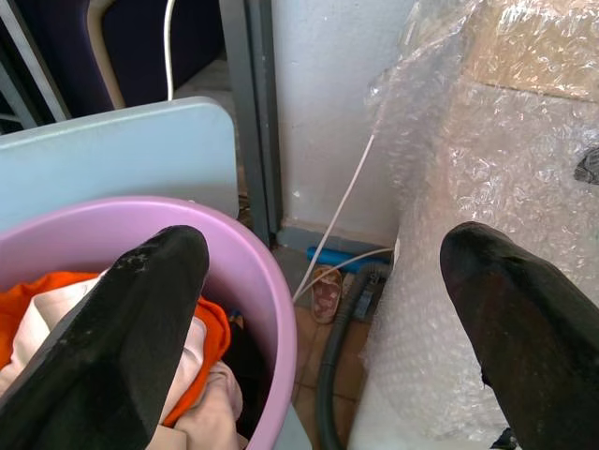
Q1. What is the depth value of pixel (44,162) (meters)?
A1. 0.379

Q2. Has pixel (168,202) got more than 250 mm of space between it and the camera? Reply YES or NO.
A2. YES

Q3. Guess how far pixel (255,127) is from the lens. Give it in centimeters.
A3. 82.8

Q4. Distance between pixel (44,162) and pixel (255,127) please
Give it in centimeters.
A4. 49.8

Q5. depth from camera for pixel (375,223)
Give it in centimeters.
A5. 95.7

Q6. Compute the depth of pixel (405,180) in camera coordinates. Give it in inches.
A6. 10.0

